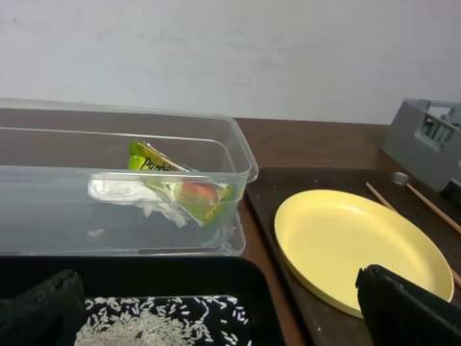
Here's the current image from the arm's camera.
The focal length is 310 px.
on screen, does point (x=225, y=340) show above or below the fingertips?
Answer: below
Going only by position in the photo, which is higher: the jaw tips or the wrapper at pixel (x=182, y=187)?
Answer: the wrapper at pixel (x=182, y=187)
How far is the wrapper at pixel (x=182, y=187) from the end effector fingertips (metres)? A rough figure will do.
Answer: ~0.18m
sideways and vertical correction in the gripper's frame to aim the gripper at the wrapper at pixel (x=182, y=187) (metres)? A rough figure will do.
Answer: left by 0.03m, then down by 0.06m
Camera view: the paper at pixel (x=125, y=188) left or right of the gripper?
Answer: left
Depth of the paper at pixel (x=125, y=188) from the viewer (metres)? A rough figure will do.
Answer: ~0.26m
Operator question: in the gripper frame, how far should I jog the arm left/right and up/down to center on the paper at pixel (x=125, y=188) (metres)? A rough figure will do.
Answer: left by 0.08m, then down by 0.05m
